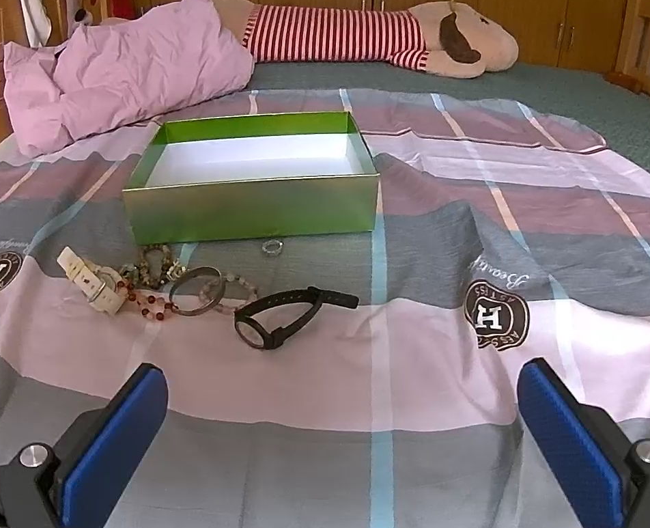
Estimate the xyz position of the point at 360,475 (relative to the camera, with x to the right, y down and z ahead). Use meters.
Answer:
(0.023, 0.145, 0.261)

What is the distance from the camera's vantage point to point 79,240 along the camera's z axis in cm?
45.7

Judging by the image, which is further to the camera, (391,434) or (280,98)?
(280,98)

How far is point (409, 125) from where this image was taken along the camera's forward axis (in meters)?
0.723

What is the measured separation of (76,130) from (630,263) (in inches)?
36.09

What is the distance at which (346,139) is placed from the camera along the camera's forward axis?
602 mm

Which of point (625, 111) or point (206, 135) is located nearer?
point (206, 135)

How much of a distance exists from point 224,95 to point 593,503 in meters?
0.925

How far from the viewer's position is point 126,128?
2.374 ft

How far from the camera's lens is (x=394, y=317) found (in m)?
0.373

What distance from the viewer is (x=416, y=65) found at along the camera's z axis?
1.043 m

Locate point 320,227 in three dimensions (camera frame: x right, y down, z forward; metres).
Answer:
(-0.005, -0.039, 0.460)

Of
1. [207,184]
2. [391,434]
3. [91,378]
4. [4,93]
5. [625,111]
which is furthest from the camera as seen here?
[625,111]

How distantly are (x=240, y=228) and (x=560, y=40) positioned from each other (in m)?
1.514

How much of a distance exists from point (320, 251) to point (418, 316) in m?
0.132

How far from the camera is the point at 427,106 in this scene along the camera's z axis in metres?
0.793

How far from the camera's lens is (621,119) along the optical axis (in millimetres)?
886

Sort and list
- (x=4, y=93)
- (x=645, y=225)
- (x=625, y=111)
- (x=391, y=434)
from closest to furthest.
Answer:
(x=391, y=434)
(x=645, y=225)
(x=4, y=93)
(x=625, y=111)

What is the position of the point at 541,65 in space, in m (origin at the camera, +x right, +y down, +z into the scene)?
(0.793, -0.725, 1.273)

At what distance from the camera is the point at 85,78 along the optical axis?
0.690m

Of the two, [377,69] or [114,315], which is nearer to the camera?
[114,315]

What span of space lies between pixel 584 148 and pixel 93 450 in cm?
86.4

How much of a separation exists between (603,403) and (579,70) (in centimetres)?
154.8
